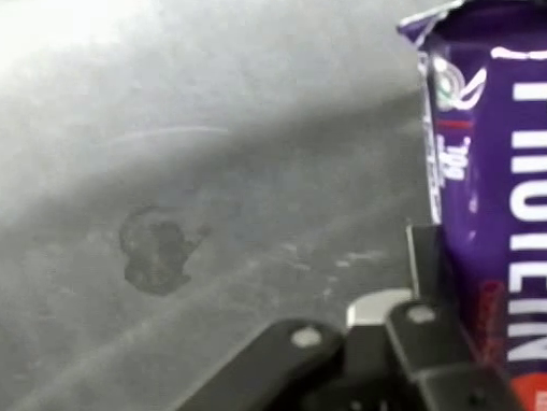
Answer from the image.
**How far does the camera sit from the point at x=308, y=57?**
7.3 in

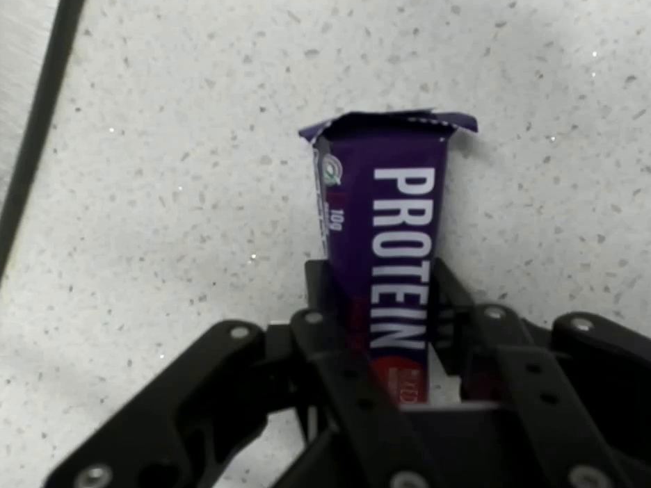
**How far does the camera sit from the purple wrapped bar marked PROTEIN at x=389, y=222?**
5.7 in

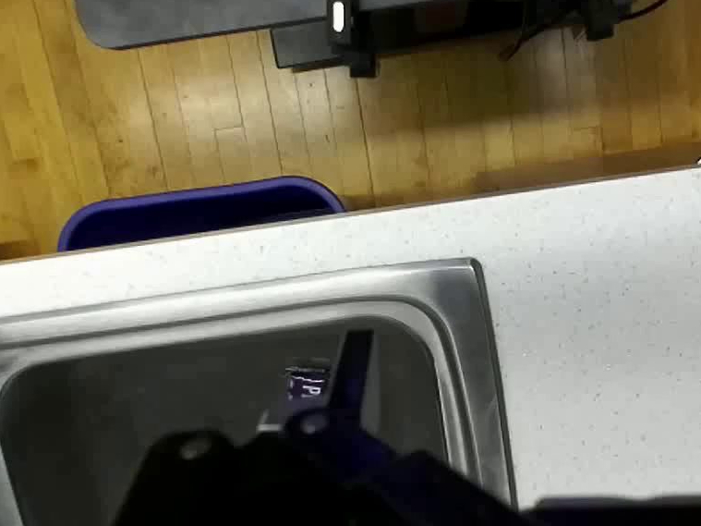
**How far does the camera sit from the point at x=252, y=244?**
20.6 in

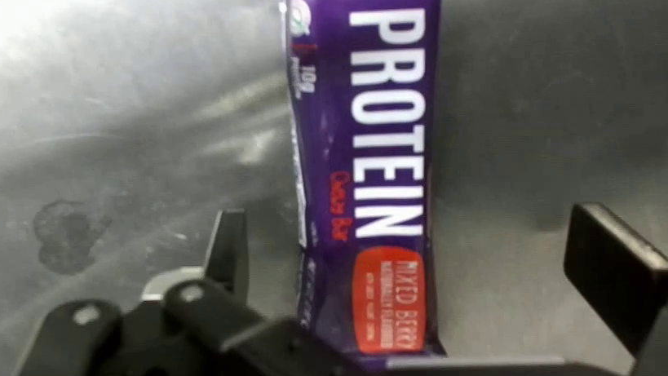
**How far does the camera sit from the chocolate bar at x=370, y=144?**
5.8 in

